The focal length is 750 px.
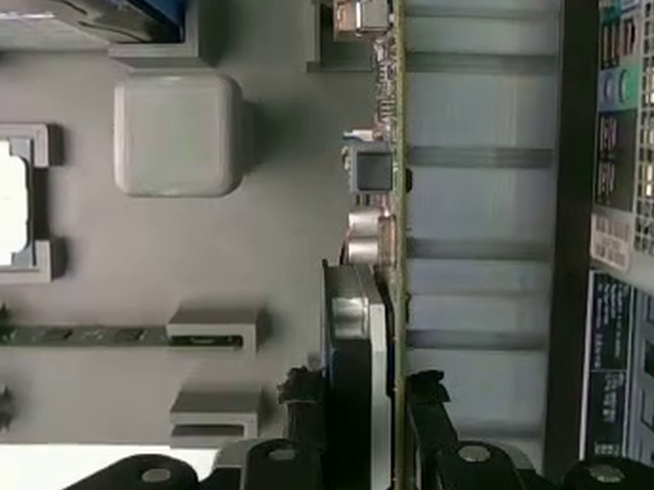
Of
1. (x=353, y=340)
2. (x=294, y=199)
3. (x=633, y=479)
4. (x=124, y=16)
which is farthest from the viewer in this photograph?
(x=294, y=199)

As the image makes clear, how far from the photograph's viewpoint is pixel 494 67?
0.31 meters

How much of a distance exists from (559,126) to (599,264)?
0.186ft

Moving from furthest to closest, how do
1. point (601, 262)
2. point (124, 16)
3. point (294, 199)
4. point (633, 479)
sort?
point (294, 199), point (601, 262), point (124, 16), point (633, 479)

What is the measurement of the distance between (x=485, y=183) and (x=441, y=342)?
71 mm

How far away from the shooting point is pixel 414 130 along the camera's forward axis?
1.042ft

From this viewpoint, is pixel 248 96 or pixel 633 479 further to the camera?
pixel 248 96

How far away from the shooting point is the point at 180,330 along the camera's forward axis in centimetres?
30.1

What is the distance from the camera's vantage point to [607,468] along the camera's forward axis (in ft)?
0.35

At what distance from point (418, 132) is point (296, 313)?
0.09 m

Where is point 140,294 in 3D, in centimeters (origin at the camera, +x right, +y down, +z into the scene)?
(-8.0, 2.1, 32.2)

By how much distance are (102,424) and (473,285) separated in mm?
171

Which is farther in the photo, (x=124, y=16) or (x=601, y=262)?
(x=601, y=262)

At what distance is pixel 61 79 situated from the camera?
307mm

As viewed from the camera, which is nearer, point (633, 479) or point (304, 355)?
point (633, 479)

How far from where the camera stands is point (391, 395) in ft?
0.48

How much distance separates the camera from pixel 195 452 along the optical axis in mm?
338

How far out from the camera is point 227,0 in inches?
11.97

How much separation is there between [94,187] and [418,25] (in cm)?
15.3

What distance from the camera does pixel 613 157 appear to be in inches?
11.19

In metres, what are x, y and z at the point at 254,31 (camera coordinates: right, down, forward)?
(-0.030, -0.089, 0.306)

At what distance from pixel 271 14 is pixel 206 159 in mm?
152

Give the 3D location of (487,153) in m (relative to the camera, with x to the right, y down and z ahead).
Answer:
(0.068, -0.039, 0.319)
